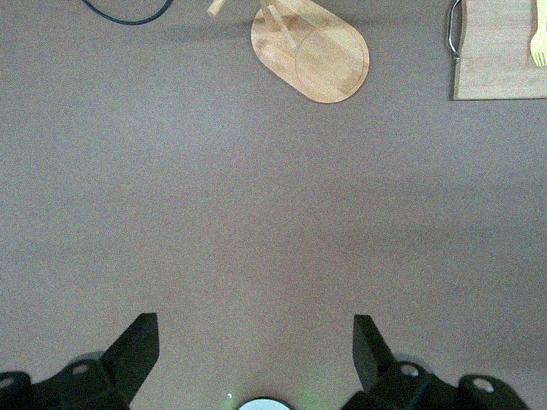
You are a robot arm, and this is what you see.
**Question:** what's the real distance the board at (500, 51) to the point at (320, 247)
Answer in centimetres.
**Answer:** Around 45.4 centimetres, point to point.

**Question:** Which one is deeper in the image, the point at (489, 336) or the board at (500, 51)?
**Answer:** The point at (489, 336), by depth.

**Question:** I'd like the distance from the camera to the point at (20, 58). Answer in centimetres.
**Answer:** Around 61.2 centimetres.

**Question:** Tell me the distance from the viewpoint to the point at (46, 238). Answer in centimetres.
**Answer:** The depth is 67.3 centimetres.

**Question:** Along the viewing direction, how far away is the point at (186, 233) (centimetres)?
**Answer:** Close to 65.5 centimetres.

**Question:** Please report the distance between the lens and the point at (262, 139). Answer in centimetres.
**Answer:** Estimated at 61.4 centimetres.

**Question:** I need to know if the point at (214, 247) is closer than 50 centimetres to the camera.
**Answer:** No

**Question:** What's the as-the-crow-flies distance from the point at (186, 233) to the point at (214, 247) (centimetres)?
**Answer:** My estimate is 6.0 centimetres.

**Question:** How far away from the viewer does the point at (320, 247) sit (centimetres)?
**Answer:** Close to 64.5 centimetres.

